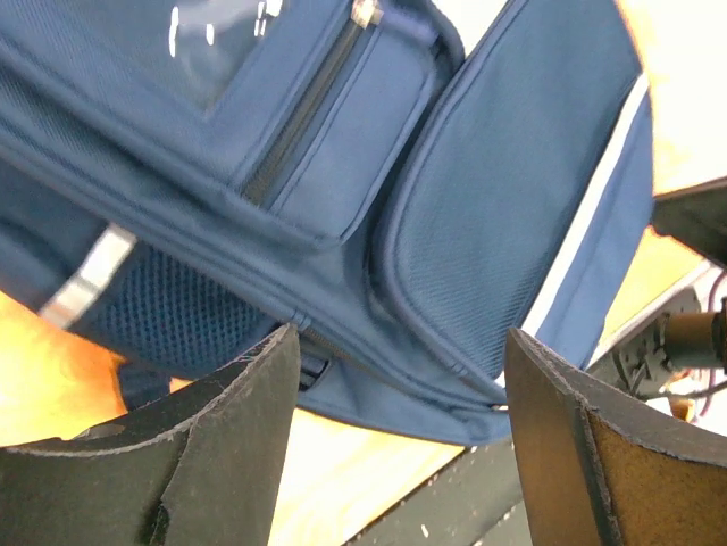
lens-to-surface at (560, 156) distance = 26 centimeters
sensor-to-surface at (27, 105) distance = 16 centimeters
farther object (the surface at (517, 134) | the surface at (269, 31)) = The surface at (517, 134)
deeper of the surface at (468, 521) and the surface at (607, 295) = The surface at (468, 521)
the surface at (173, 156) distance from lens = 17 centimeters
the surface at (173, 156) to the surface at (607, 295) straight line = 25 centimeters
